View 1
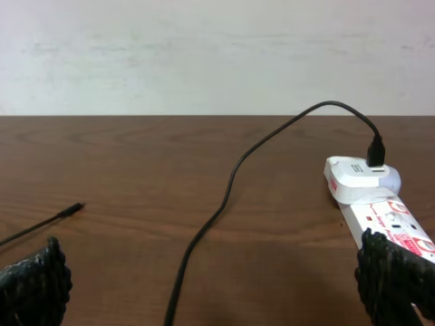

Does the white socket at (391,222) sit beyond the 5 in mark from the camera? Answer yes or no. yes
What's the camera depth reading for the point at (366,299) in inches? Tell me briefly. Maybe 3.5 in.
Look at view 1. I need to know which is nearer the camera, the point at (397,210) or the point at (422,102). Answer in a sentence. Pretty sure it's the point at (397,210).
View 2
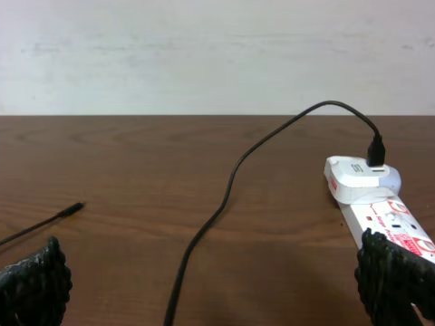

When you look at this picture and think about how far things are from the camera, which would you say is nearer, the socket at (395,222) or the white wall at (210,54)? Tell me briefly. Should be the socket.
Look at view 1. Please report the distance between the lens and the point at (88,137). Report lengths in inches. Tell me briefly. 21.4 in from the camera.
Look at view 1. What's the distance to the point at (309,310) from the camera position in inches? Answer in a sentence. It's about 9.9 in away.
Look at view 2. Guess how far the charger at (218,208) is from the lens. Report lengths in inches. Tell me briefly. Roughly 14.4 in.
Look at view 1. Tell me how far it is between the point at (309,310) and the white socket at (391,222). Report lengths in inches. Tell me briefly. Somewhere around 5.1 in.
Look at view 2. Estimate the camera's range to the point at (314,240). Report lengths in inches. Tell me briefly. About 12.6 in.
